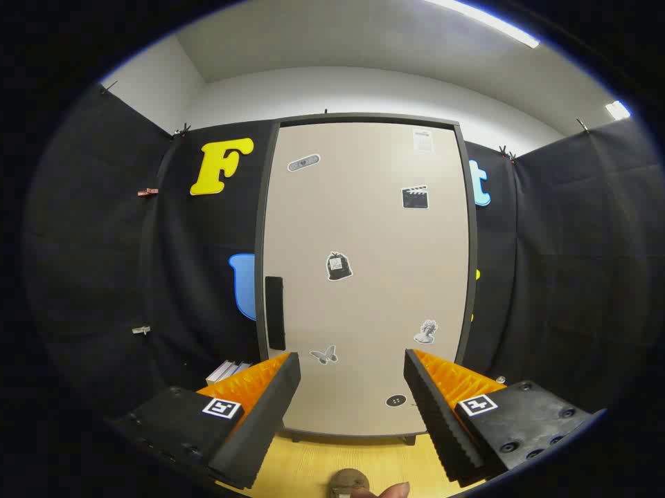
The range from the camera to the spot at 355,245 is 14.1 in.
Comparing how far the spot at 242,189 and the spot at 378,285 are from the camera, the farther is the spot at 242,189.
The scene depth at the spot at 314,178 is 14.7 in.
A straight line from the spot at 330,141 to the spot at 464,306 would be 16.2 in long.
Of the spot at 330,141 and the spot at 464,306, the camera is closer to the spot at 464,306.
